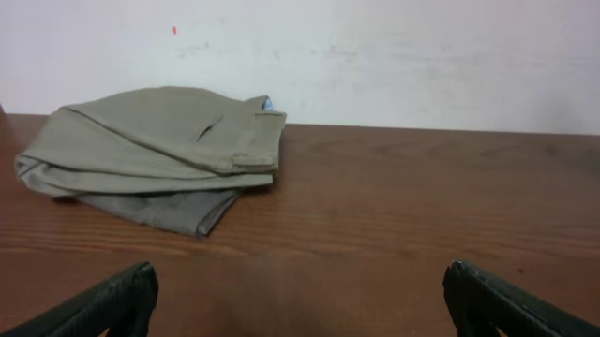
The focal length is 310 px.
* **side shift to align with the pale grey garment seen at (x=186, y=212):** 12.8 cm left
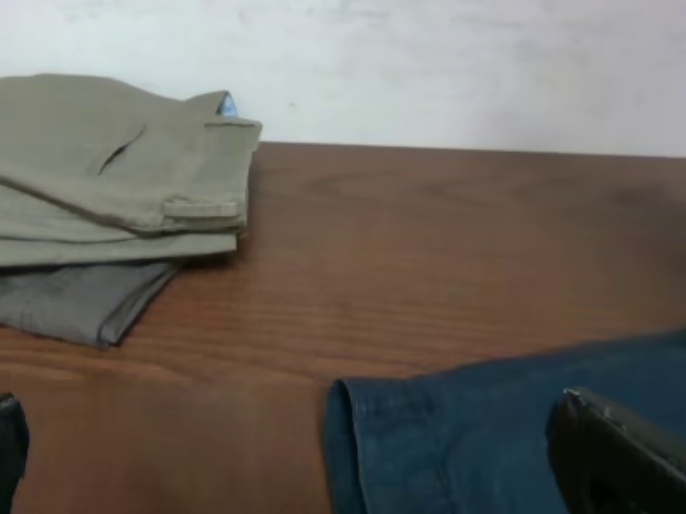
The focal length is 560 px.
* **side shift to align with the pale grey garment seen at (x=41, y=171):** 17.3 cm left
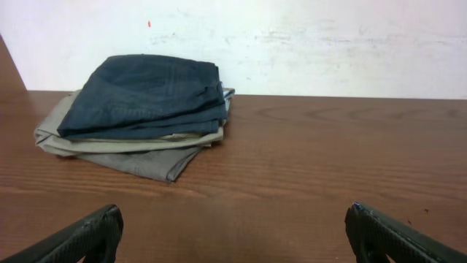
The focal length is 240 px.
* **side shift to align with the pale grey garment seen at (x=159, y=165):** 10.8 cm left
